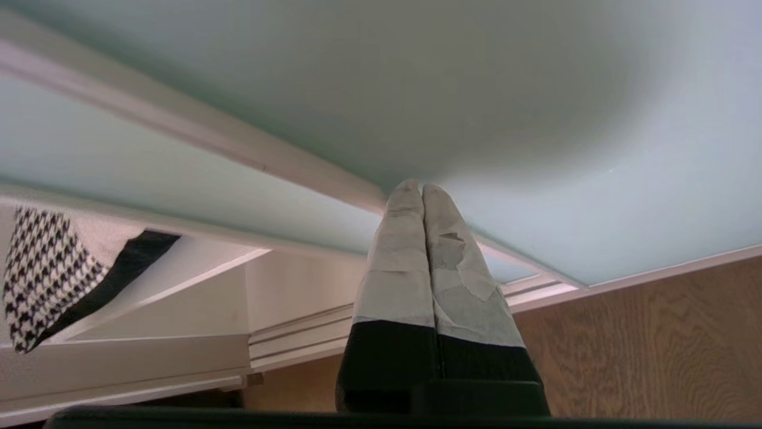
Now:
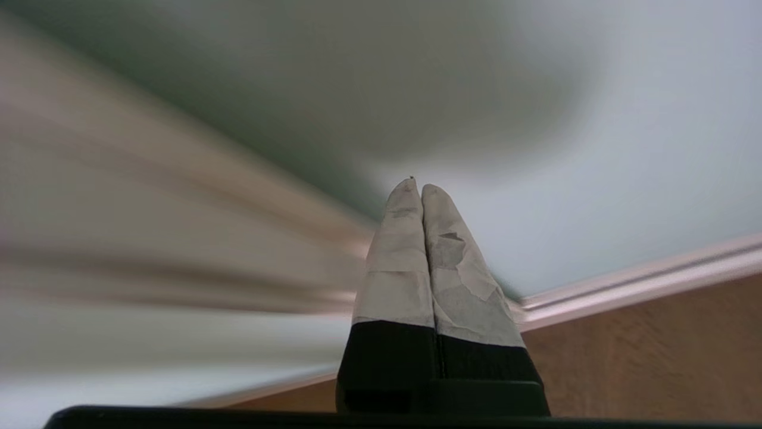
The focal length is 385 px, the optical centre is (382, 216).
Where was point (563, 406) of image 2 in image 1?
[602, 376]
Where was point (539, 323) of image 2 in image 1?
[578, 293]
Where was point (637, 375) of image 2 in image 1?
[682, 347]
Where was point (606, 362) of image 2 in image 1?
[649, 334]
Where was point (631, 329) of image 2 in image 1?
[678, 302]
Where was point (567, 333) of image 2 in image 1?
[608, 304]
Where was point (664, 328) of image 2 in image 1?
[715, 301]
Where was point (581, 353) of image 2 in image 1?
[622, 323]
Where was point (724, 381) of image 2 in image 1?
out of view
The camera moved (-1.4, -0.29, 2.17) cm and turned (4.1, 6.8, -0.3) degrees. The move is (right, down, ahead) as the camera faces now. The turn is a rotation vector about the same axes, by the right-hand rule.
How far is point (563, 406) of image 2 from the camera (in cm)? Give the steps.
In image 1: (602, 376)
Lens distortion: small
Without the rotation = (602, 376) rotated by (-4.1, -6.8, 0.3) degrees = (550, 400)
Parallax in x = 550 - 563 = -13 px
Pixels from centre = 550 - 382 = 168 px
Depth = (focal length · move right - pixels from centre · move ahead) / parallax = (385 · (-1.4) - 168 · 2.17) / (-13) = (-539 - 364.56) / (-13) = -903.56 / (-13) = 69.5 cm
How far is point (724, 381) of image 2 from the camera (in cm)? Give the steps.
In image 1: out of view, so can't triangulate
Estimated depth ≈ 63.8 cm
